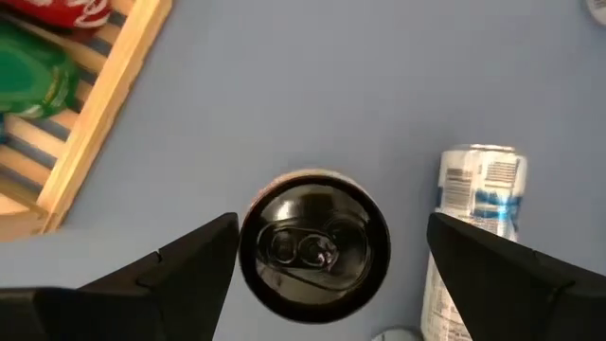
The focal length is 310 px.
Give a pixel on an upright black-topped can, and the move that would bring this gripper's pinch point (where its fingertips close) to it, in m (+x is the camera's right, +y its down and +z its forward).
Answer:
(312, 242), offset (-0.007, 0.006, 0.004)

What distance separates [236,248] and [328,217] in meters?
0.035

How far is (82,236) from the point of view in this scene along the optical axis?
0.866 feet

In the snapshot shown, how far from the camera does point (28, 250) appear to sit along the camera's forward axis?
264mm

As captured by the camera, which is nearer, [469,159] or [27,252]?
[469,159]

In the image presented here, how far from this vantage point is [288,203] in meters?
0.114

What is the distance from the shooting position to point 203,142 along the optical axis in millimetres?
260

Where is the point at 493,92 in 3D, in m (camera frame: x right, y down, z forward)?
(0.160, -0.069, 0.258)

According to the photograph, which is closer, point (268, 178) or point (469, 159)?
point (469, 159)

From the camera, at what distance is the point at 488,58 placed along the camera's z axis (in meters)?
0.257

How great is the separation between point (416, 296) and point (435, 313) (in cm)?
4.2

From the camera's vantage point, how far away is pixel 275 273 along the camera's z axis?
0.114 m

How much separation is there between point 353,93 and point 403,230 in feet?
0.410

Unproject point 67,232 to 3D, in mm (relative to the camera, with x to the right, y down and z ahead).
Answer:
(-207, 51, 264)

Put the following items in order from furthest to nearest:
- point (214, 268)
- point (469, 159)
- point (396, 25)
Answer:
point (396, 25) > point (469, 159) > point (214, 268)

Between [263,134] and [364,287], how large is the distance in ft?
0.571

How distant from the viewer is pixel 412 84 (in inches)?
10.16

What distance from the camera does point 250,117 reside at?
0.851ft
